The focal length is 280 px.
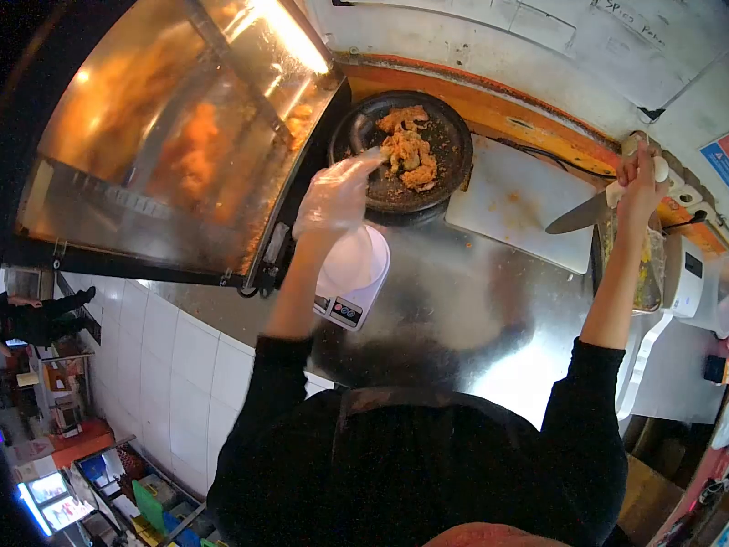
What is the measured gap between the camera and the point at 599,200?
0.293 m

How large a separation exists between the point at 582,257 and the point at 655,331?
43.1 centimetres

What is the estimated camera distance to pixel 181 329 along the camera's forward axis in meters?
1.587

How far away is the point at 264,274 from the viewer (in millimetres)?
524

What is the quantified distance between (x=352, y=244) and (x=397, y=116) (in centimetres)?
28.0

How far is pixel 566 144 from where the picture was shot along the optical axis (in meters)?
0.467

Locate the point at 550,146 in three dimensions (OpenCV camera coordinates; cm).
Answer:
(42.6, -30.7, 50.0)

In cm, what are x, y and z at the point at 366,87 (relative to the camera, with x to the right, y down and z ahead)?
(-0.7, -43.0, 54.7)

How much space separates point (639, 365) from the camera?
0.492 meters

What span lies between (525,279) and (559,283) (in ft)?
0.275

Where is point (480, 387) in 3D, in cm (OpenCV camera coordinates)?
(22.5, 22.8, 48.9)

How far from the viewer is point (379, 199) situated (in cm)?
53.4

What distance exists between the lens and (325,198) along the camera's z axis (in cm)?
36.7

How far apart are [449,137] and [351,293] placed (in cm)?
38.2

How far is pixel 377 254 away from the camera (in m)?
0.520

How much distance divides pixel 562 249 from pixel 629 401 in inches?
22.57

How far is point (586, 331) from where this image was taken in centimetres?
31.2

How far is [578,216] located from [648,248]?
31.4cm
